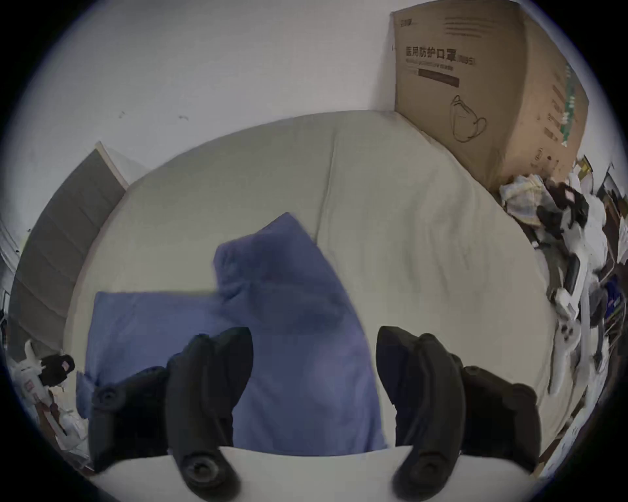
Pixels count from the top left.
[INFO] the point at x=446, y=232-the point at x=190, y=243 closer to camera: the point at x=446, y=232
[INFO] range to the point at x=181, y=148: 65.6 cm
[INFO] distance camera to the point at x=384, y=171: 33.2 cm
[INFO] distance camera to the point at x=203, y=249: 28.1 cm
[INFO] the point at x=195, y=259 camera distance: 27.1 cm
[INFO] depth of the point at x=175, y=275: 26.0 cm
